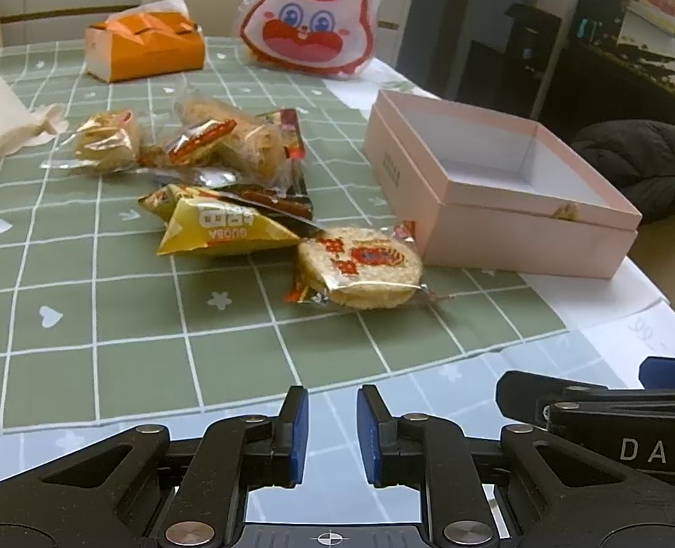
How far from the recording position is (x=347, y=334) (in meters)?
0.27

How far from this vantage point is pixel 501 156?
52.6 centimetres

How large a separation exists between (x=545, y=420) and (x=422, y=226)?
213 millimetres

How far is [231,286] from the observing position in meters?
0.28

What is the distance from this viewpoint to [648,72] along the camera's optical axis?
5.568 ft

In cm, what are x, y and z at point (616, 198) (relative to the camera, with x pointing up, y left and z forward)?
(7.0, -25.5, 37.6)

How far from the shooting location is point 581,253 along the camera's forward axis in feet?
1.18

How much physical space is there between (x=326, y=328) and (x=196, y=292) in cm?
7.9

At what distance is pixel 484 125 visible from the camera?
51.0 cm

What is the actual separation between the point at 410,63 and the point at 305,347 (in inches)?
133.57

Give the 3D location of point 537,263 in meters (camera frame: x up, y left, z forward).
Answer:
(0.009, -0.160, 0.355)

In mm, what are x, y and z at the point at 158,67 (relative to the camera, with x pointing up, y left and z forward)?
(285, 244, 572)

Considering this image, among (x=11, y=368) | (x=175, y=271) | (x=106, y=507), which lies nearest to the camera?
(x=106, y=507)

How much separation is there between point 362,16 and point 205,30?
0.76m

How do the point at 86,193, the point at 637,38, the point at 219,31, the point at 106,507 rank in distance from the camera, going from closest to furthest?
1. the point at 106,507
2. the point at 86,193
3. the point at 219,31
4. the point at 637,38

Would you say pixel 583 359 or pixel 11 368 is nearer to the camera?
pixel 11 368

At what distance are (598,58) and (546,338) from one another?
86.67 inches

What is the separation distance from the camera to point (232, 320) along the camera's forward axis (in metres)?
0.26

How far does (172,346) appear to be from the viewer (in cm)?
23.6

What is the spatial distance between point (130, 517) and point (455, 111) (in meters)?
0.52

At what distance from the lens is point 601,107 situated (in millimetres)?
1915

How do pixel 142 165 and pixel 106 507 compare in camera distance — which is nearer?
pixel 106 507

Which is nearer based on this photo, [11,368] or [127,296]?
[11,368]
